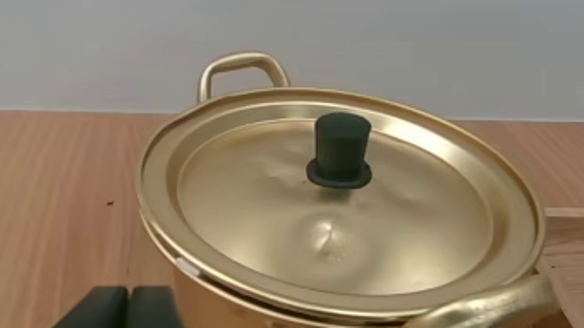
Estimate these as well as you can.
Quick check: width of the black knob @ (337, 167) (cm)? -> Looks like 1.9 cm.
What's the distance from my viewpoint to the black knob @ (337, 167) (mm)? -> Somewhere near 276 mm.
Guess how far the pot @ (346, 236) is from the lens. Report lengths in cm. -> About 25.7 cm.
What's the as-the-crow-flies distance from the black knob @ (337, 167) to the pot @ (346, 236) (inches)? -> It's about 1.3 in.
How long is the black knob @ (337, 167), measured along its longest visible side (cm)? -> Roughly 3.2 cm at its longest.
